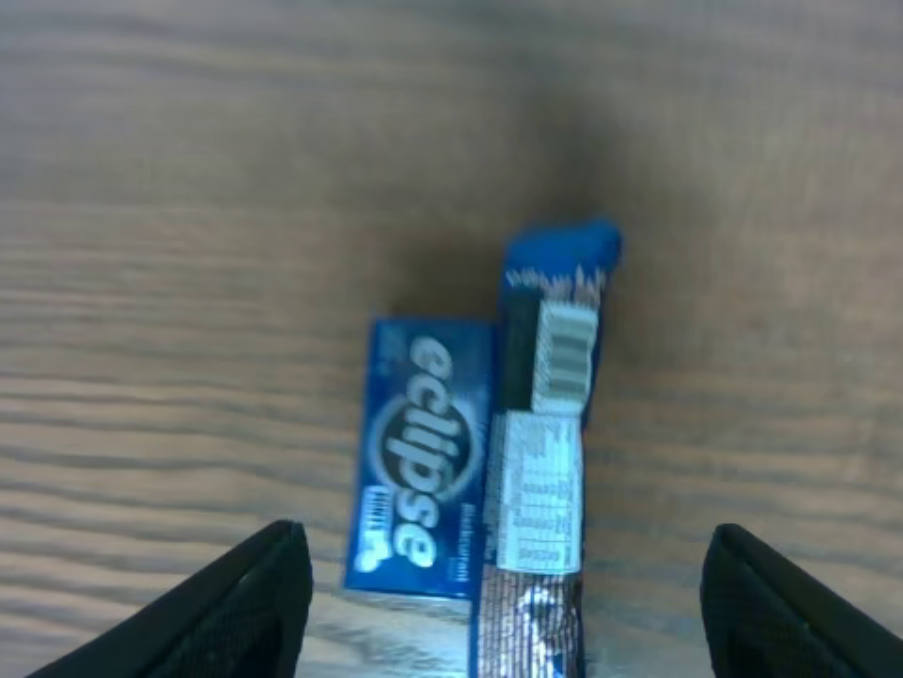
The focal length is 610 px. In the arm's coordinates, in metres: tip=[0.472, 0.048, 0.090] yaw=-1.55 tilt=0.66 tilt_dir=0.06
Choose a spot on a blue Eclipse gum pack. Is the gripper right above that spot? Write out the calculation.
Blue Eclipse gum pack: pixel (414, 556)
Where the gripper would land: (506, 521)
Offset right in the picture ≈ -0.025 m
Offset up in the picture ≈ -0.009 m
Picture right, in the arm's axes = (cos(yaw), sin(yaw)) = (cos(-1.55), sin(-1.55)) = (0.021, -1.000)
Picture up, in the arm's axes = (-sin(yaw), cos(yaw)) = (1.000, 0.021)
Move = offset right × picture right + offset up × picture up = -0.025 × (0.021, -1.000) + (-0.009) × (1.000, 0.021) = (-0.010, 0.025) m
Goal = tip + move = (0.472, 0.048) + (-0.010, 0.025) = (0.462, 0.073) m
Distance to move = √((-0.010)² + 0.025²) = 0.027 m
Lined up (within 0.02 m)? 0.027 ≥ 0.02, so no
